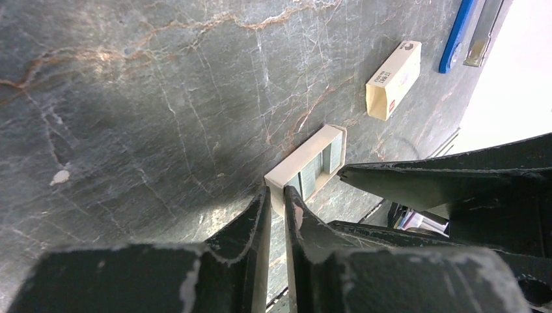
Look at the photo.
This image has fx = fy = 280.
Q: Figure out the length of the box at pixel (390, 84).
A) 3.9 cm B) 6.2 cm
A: B
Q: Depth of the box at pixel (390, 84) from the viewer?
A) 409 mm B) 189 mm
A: B
